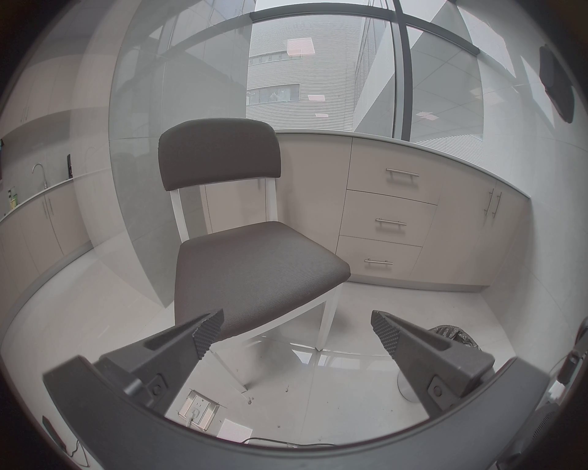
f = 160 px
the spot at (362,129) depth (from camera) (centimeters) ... 97.3
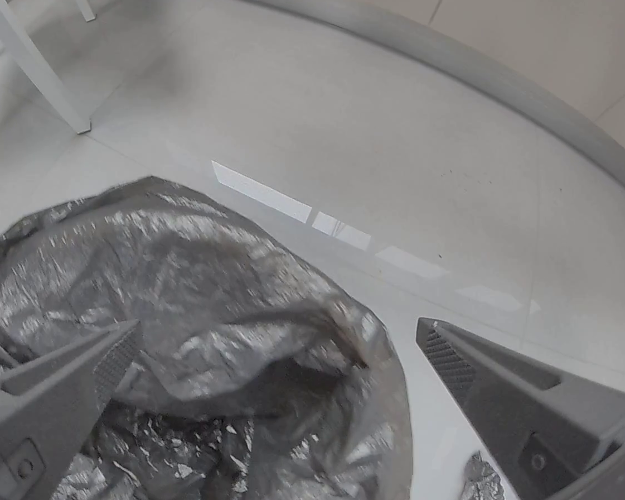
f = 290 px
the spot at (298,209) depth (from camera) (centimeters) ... 39.9
